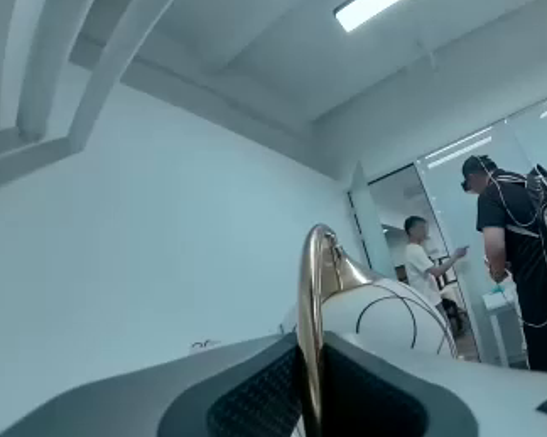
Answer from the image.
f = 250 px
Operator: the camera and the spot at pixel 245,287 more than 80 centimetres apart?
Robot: Yes
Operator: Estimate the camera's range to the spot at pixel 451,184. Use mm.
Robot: That's 2189 millimetres.
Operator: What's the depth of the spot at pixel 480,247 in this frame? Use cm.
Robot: The camera is 199.6 centimetres from the spot at pixel 480,247.
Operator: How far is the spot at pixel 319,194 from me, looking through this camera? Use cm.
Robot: I'd say 251.4 centimetres.
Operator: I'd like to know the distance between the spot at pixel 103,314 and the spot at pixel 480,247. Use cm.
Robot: It's about 288.0 centimetres.
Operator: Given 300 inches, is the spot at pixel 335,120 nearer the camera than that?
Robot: Yes
